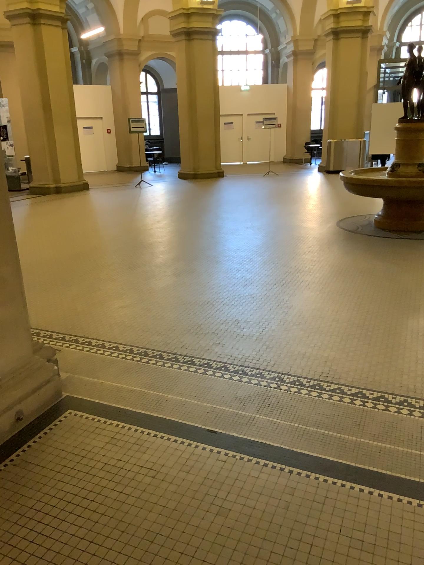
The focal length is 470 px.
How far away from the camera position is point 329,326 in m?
3.71

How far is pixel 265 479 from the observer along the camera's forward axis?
2.13m

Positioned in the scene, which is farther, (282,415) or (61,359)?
(61,359)

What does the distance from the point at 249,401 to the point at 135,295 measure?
205cm

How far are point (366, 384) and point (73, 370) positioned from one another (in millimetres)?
1902

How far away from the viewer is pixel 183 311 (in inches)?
162

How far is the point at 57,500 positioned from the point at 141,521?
15.7 inches

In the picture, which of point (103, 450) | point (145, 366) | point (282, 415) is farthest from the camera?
point (145, 366)

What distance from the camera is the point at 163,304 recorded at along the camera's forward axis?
427cm

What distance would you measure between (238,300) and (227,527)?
256cm

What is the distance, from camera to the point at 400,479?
208cm

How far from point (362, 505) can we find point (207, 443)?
78 centimetres

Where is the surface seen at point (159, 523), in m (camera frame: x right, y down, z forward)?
(-0.21, 1.01, 1.91)

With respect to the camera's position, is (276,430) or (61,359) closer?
(276,430)

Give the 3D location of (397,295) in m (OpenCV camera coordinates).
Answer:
(1.69, 0.18, 4.27)

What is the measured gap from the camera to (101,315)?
407 cm

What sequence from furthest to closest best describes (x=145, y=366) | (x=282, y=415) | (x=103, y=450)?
(x=145, y=366)
(x=282, y=415)
(x=103, y=450)

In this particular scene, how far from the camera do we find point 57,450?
237 centimetres

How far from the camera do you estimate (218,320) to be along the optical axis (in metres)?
3.91

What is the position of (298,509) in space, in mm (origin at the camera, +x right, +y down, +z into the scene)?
(363, 974, 1957)

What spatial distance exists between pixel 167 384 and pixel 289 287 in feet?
6.62

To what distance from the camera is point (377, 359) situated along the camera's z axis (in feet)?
10.4
